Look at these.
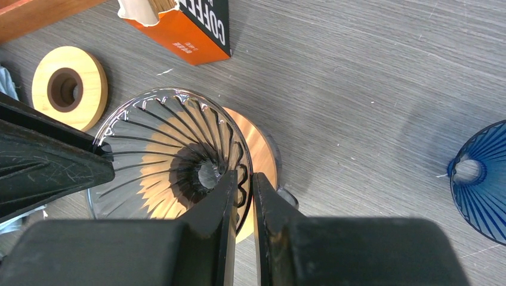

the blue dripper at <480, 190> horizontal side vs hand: right
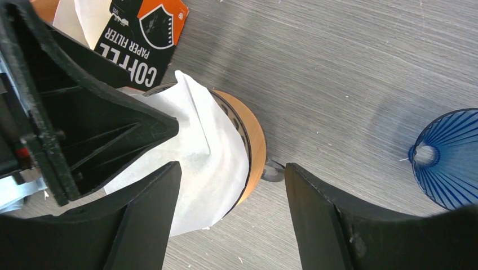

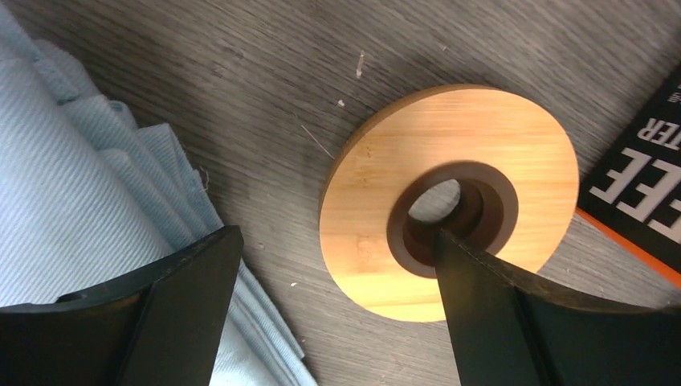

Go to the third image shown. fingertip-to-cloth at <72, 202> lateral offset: left 2.9 inches
